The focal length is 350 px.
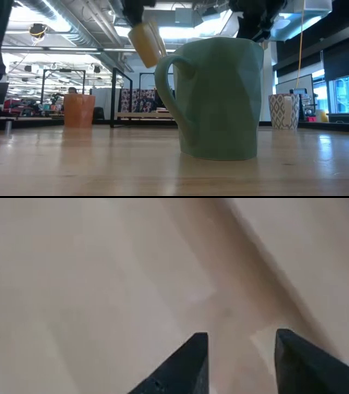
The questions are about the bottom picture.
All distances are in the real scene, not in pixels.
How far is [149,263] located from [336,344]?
17.0cm

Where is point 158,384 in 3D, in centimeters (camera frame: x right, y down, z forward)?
(-0.3, 1.8, 7.1)

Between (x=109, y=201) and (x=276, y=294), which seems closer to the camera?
(x=276, y=294)

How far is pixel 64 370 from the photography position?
28.5cm

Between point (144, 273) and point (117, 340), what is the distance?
0.06 metres

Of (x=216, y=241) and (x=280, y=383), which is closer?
(x=280, y=383)

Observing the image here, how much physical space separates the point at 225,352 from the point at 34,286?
0.17 metres

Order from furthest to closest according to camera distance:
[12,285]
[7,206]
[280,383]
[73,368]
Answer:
[7,206], [12,285], [73,368], [280,383]

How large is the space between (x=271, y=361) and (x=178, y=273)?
4.38 inches

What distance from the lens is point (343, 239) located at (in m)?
0.29

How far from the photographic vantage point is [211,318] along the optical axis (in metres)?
0.30

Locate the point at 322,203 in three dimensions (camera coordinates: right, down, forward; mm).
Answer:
(130, -81, 298)

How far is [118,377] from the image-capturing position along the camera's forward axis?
0.28 m

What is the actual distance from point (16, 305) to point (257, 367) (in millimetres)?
206

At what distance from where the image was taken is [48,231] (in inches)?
12.88

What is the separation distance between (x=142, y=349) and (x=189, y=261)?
0.09m

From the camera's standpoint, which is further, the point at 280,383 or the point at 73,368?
the point at 73,368

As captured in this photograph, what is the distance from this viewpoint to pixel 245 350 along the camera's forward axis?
0.29 m

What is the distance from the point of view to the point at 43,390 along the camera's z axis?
0.918 feet

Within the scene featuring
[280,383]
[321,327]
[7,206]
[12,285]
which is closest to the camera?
[280,383]

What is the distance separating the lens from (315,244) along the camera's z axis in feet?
0.93

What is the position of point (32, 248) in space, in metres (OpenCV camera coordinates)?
(-0.124, -0.042, 0.321)

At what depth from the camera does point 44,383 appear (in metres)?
0.28
